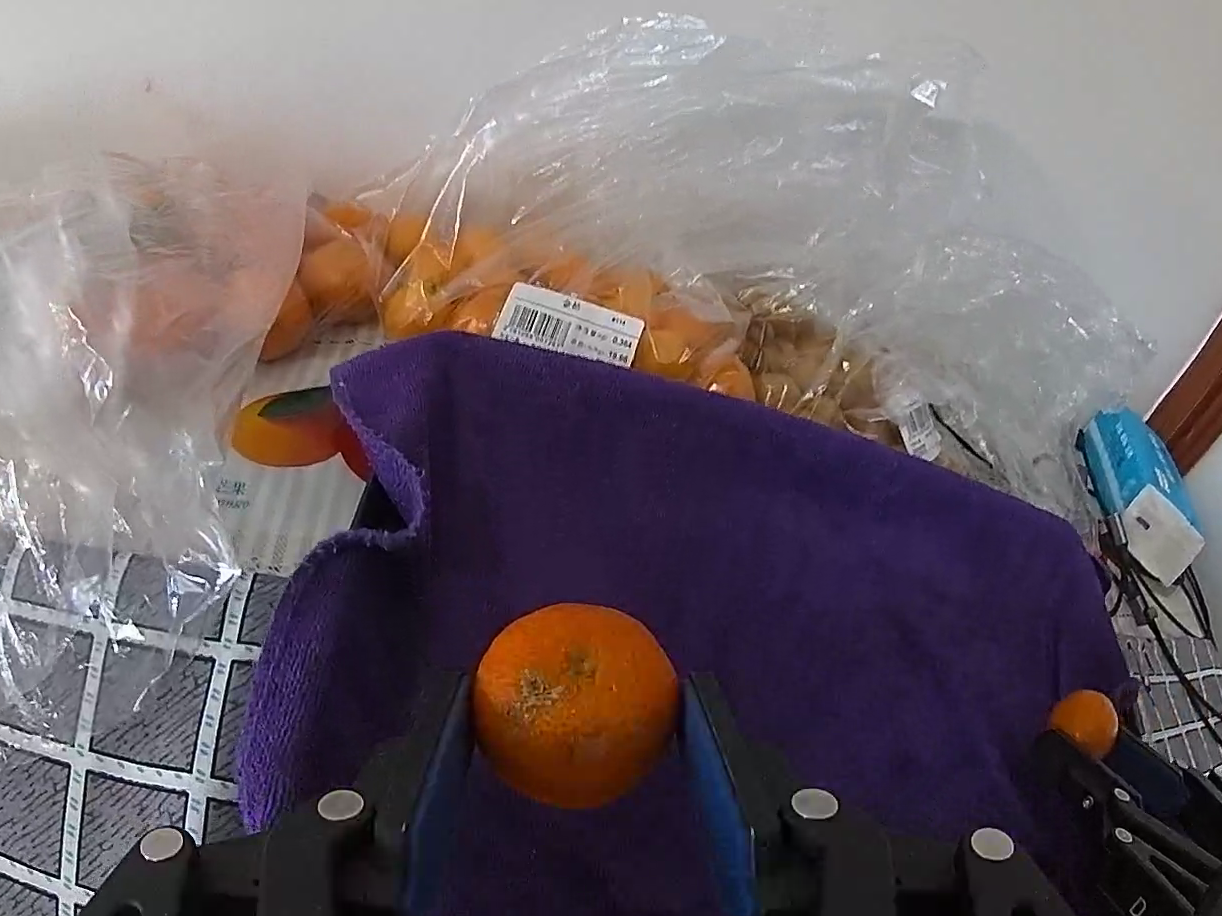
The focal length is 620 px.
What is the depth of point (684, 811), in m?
0.157
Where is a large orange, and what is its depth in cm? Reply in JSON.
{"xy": [576, 692], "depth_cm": 10.3}
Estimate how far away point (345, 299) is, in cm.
24.2
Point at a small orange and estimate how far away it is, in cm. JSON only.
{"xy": [1082, 714], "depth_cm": 15.9}
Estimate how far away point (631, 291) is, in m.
0.244
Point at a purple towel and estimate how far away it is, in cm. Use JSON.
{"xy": [893, 620], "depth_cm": 21.8}
